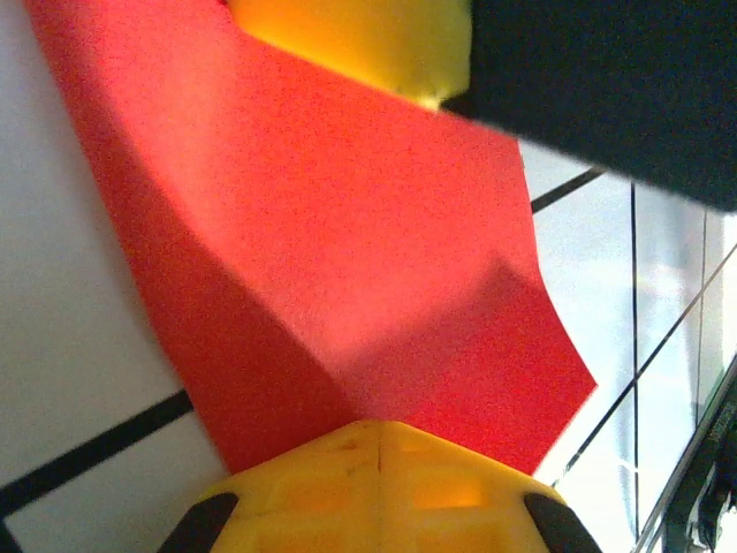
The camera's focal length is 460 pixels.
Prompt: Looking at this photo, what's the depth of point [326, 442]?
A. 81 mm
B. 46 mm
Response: A. 81 mm

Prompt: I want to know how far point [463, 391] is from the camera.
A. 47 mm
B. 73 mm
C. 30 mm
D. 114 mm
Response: D. 114 mm

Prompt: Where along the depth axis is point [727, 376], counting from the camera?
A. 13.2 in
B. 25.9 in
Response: A. 13.2 in

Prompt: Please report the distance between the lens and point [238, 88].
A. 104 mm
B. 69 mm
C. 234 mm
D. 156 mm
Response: B. 69 mm

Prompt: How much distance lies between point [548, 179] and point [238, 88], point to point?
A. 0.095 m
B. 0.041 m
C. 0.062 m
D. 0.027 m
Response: A. 0.095 m

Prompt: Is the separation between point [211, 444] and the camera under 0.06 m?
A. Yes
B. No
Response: B. No

